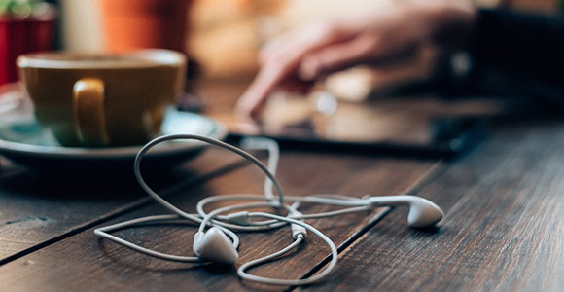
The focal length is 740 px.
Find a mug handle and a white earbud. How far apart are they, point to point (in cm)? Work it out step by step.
Mug handle: pixel (89, 112), depth ≈ 41.9 cm
White earbud: pixel (416, 208), depth ≈ 36.8 cm
Difference across the image ≈ 18.3 cm
Depth difference = 41.9 - 36.8 = 5.1 cm
Distance = sqrt(difference across the image^2 + depth difference^2) = sqrt(18.3^2 + 5.1^2) = 19.0 cm
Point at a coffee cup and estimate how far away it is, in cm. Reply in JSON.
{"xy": [102, 93], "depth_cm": 42.5}
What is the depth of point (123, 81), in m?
0.436
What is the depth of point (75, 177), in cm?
43.9
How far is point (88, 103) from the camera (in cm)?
41.7
